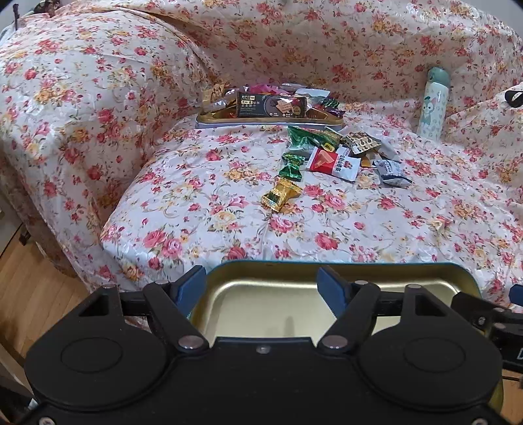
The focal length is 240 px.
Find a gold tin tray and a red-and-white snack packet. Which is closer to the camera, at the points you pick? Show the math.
Gold tin tray: at (316, 118), depth ≈ 46.4 cm
Red-and-white snack packet: at (335, 164), depth ≈ 35.7 cm
Depths: 35.7 < 46.4
Closer to the camera: red-and-white snack packet
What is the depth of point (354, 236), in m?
0.274
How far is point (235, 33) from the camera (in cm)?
44.8
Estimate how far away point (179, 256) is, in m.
0.258
